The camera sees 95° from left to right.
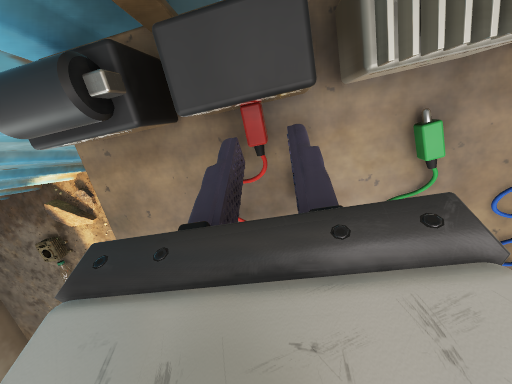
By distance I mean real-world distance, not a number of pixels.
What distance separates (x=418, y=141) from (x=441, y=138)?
14 mm

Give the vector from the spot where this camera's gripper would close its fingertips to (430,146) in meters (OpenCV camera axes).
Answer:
(0.122, -0.003, 0.021)

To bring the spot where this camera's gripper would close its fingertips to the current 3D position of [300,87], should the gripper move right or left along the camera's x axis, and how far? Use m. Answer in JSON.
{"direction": "right", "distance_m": 0.019}

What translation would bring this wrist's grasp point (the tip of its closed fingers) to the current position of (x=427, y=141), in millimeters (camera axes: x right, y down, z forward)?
(119, -7, 20)

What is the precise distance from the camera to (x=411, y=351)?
0.123 feet

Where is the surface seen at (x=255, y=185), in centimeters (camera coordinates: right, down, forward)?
(0.0, -0.6, 21.1)

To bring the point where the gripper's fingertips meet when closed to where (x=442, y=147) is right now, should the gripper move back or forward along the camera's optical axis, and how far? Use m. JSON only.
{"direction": "forward", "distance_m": 0.020}

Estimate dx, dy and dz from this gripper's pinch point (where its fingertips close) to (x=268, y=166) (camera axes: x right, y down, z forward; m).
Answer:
(0.005, 0.008, 0.054)

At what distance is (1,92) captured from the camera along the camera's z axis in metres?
0.12

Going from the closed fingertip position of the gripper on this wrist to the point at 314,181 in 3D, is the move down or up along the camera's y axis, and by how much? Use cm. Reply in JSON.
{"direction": "down", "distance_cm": 2.6}

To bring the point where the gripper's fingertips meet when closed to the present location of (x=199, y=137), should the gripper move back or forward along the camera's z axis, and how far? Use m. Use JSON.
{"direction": "forward", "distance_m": 0.053}

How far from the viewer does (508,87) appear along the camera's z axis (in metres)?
0.17

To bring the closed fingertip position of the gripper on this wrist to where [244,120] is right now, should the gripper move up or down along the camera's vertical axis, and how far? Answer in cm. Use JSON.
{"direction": "up", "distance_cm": 1.8}

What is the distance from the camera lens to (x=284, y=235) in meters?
0.06

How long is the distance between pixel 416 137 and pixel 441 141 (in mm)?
16

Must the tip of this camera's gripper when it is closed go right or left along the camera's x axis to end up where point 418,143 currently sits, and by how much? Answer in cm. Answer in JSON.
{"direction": "right", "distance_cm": 11.8}

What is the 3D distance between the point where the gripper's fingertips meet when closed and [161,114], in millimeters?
82

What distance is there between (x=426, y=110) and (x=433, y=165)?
4.2cm

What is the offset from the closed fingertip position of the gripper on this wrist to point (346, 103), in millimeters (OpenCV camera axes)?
(64, -38, 31)

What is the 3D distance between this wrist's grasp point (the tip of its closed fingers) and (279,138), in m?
0.05
